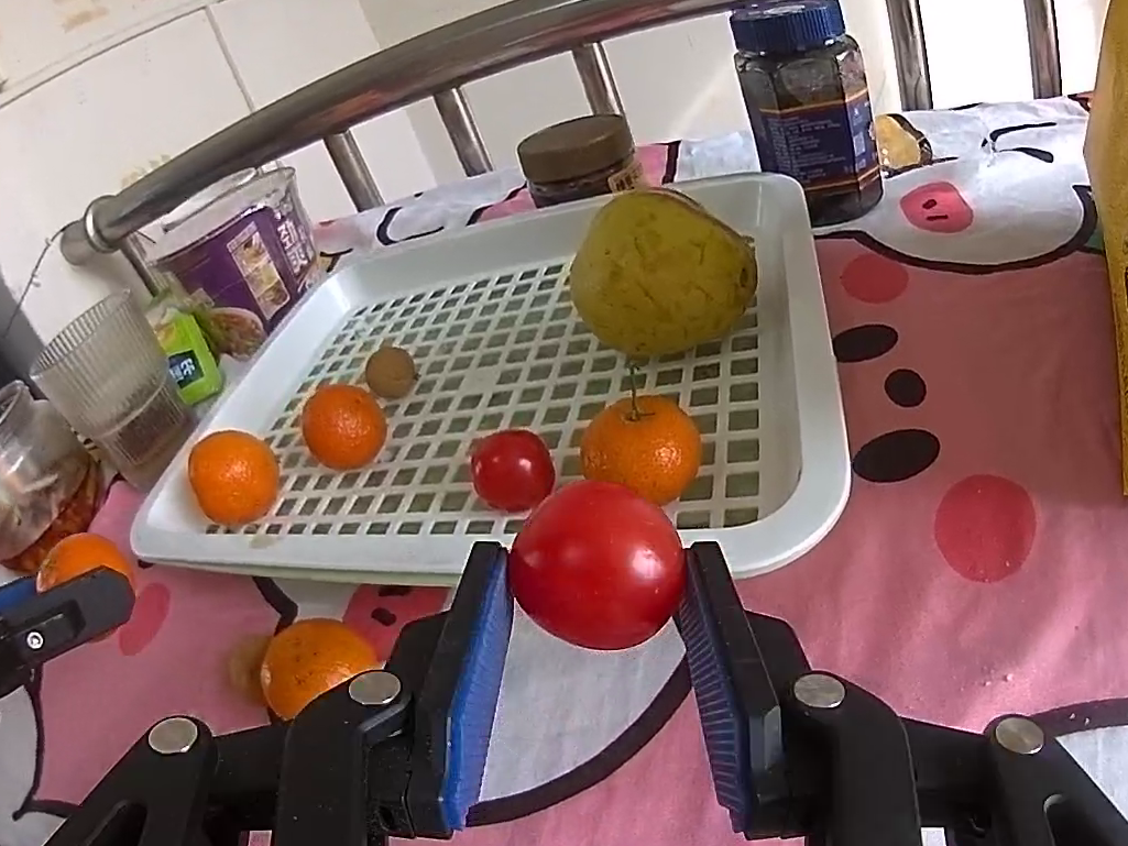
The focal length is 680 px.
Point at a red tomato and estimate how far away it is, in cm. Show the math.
Pixel: (595, 563)
Endpoints: (526, 521), (672, 612)
Apparent size = √((672 − 526)² + (612 − 521)²) = 172 px
Actual size ≈ 2.9 cm
Depth = focal length × actual size / apparent size = 680 × 2.9 / 172 = 11.5 cm
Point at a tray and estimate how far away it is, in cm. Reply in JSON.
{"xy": [473, 300], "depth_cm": 39.0}
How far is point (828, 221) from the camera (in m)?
0.35
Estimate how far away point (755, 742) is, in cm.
6.8
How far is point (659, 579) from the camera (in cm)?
10.6
